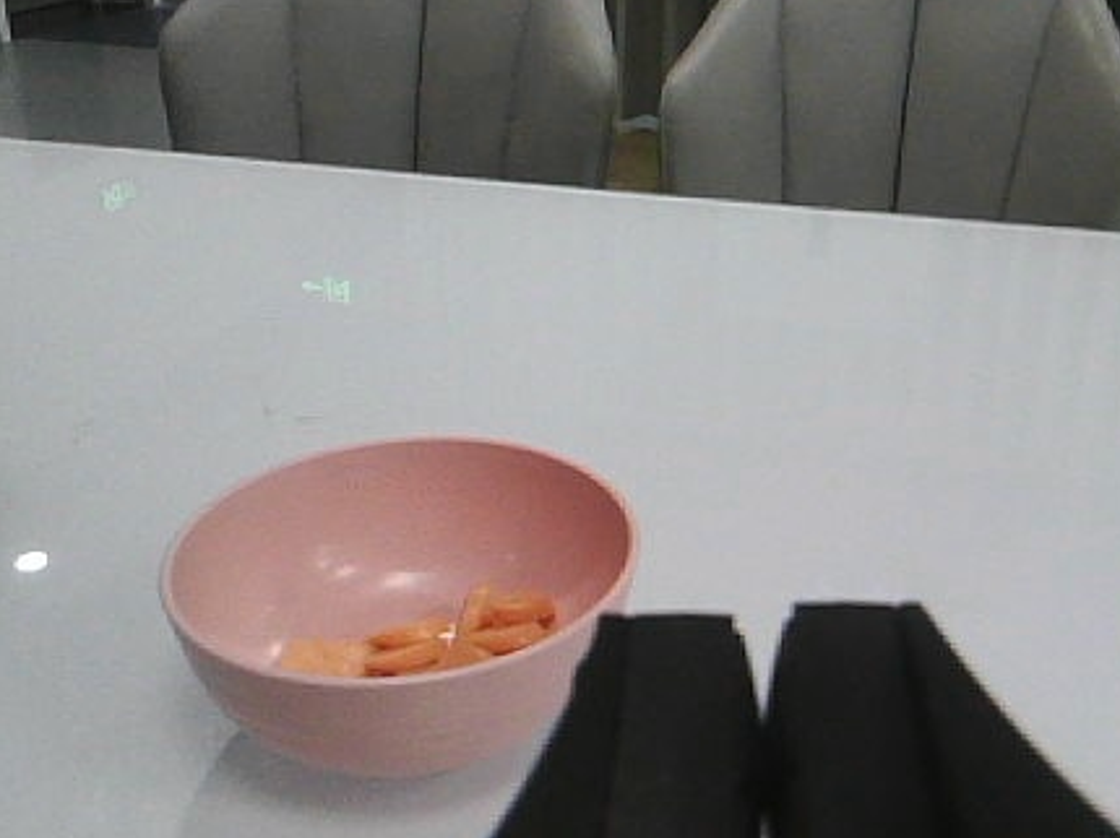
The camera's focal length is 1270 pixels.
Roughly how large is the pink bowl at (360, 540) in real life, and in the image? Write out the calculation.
Physical size ≈ 12.4 cm
Opposite edges: (165, 606), (621, 606)
Apparent size = 621 − 165 = 456 px
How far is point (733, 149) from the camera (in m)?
1.28
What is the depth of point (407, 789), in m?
0.37
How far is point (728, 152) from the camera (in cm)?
127.4
